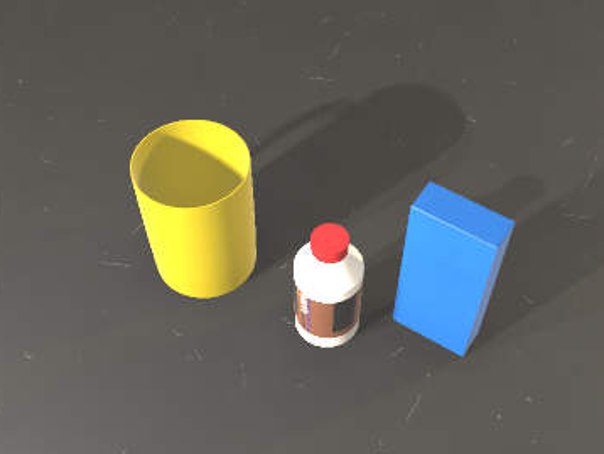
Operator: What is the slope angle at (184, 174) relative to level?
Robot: 89°.
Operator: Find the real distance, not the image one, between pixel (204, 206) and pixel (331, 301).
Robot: 0.125 m.
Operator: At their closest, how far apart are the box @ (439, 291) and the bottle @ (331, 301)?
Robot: 0.030 m.
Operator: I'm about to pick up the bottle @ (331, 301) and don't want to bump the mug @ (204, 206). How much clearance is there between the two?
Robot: 0.055 m.
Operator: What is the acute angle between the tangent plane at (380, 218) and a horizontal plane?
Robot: 0°.
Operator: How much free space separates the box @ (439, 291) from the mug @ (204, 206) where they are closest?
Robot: 0.136 m.
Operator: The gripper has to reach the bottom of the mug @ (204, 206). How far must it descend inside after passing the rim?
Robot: 0.126 m.
